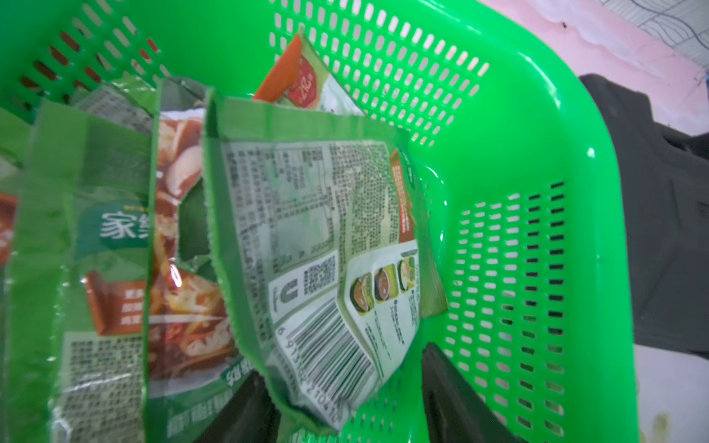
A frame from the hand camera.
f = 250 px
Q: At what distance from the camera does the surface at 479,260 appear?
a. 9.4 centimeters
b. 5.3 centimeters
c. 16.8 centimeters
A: c
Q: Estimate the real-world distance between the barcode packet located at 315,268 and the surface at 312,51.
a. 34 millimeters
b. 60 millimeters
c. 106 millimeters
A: c
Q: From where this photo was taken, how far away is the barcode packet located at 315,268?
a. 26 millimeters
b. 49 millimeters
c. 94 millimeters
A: c
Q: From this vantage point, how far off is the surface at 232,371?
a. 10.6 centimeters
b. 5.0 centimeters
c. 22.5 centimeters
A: a
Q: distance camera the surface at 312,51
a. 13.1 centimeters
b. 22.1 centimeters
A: a
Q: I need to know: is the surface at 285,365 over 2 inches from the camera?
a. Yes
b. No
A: a
